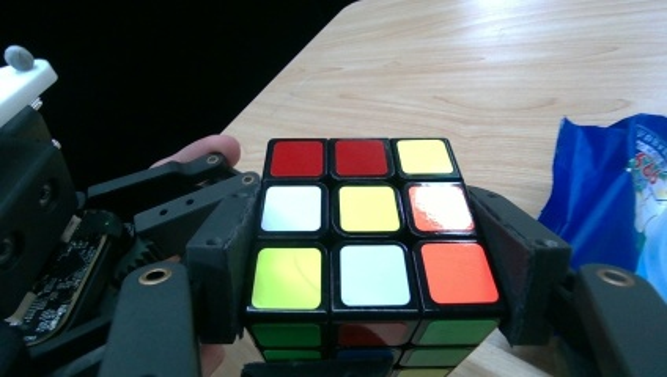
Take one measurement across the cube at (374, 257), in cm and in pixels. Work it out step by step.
True size ≈ 5.5 cm
Opposite edges: (254, 257), (486, 257)
Size in pixels = 486 − 254 = 232 px
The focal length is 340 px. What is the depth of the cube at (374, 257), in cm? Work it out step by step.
Depth = focal length × true size / size in pixels = 340 × 5.5 / 232 = 8.1 cm
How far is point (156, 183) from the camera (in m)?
0.14
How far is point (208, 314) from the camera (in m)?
0.07
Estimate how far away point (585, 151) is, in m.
0.17
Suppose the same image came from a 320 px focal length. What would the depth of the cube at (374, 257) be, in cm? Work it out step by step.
Depth = focal length × true size / size in pixels = 320 × 5.5 / 232 = 7.6 cm
